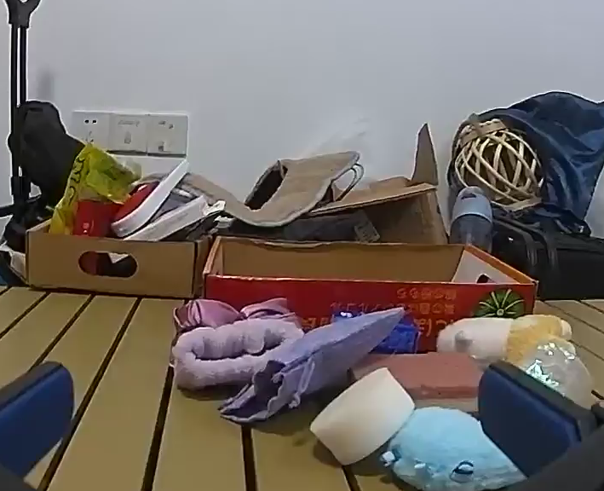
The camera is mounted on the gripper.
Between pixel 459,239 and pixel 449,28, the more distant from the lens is pixel 449,28.
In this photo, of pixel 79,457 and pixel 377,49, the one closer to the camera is pixel 79,457.
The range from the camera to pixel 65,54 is 129cm.
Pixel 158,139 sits 134cm from the camera.
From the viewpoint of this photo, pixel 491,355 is 53cm away.
